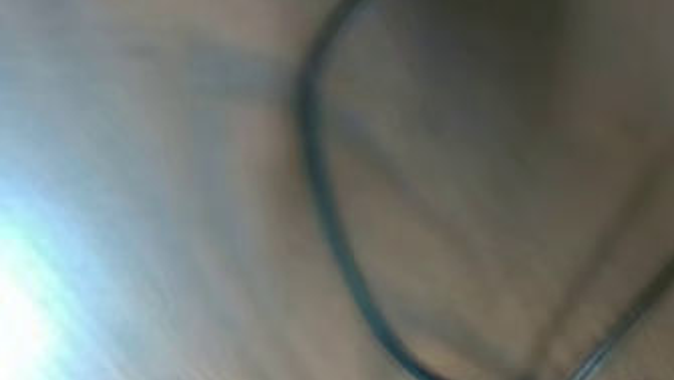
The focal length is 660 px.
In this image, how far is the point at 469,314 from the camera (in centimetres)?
25.4

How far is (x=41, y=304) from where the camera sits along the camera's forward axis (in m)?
0.221

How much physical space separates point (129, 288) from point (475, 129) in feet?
0.440

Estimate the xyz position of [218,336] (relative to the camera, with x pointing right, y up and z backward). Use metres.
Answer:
(-0.041, -0.052, -0.234)

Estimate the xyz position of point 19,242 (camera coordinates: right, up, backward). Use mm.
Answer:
(-98, -17, -217)

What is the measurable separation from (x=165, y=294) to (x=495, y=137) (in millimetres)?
132

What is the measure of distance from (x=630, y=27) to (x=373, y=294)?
14.9 cm

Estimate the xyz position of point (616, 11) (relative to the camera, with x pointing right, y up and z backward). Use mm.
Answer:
(112, 72, -252)

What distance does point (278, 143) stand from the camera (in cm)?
23.0

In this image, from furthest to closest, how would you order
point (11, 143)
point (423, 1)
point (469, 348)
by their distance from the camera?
point (469, 348) > point (423, 1) > point (11, 143)

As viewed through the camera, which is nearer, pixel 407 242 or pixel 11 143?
pixel 11 143

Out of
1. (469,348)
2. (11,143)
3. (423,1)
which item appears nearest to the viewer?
(11,143)

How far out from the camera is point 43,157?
0.708 feet

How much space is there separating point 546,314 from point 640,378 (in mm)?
62

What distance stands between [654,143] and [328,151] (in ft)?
0.459

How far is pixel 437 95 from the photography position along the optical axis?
0.240 meters

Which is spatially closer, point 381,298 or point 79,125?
point 79,125

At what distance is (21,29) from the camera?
21.1 cm

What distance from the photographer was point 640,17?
255 millimetres

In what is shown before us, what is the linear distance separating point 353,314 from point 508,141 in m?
0.089

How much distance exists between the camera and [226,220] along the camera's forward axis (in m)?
0.230

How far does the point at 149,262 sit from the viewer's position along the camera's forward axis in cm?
22.6
